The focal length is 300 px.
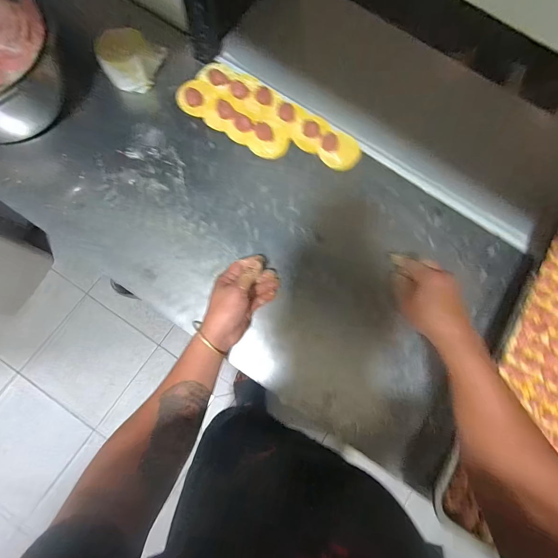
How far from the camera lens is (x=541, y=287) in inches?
20.39

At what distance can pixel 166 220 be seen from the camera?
0.546 meters

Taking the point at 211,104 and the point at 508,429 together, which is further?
the point at 211,104

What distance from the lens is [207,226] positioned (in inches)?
21.75

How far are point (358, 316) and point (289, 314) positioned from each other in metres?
0.121

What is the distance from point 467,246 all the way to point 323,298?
0.300 meters

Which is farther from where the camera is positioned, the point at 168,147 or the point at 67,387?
the point at 67,387

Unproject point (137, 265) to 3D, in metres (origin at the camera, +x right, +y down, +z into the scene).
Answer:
(-0.249, -0.024, 0.527)

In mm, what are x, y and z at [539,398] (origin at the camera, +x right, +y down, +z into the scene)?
(424, 195, 487)

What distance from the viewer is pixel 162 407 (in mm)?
374

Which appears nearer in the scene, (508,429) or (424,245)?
(508,429)

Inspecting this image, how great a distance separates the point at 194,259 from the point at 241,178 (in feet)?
0.597

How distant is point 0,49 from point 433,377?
1054 millimetres

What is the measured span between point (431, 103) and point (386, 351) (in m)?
0.632

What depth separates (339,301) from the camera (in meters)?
0.528

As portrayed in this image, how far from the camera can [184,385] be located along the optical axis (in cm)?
39.1

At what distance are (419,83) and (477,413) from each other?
0.748 meters

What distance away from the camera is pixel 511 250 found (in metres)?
0.570

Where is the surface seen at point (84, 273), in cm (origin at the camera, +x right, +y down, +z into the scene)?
(-83.2, -2.3, 127.4)

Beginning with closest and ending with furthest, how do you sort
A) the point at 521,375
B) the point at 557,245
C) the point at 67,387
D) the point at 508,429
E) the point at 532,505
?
the point at 532,505 → the point at 508,429 → the point at 521,375 → the point at 557,245 → the point at 67,387

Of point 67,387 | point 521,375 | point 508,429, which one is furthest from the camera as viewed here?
point 67,387

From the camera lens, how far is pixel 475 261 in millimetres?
563

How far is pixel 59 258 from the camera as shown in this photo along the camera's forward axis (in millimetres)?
1250
